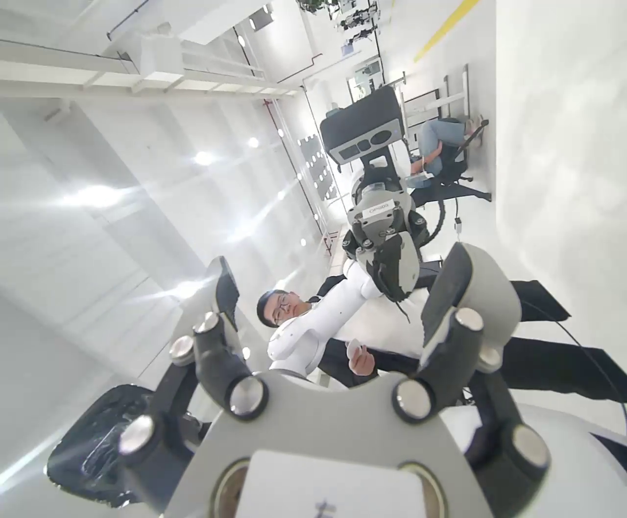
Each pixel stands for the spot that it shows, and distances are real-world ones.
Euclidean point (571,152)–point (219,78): 6.67 m
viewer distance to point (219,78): 5.03 m
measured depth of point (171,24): 3.95 m
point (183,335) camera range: 0.08 m
